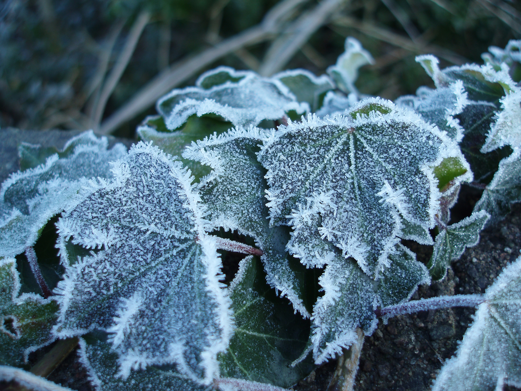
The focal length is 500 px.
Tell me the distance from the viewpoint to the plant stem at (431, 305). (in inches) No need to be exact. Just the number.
4
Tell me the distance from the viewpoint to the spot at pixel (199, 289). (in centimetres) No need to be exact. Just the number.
10
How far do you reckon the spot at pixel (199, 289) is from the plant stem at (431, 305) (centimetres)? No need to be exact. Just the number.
5
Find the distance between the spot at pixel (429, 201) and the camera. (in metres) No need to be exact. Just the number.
0.11
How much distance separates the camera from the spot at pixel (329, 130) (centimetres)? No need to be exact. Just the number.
11
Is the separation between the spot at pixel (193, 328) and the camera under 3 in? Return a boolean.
false
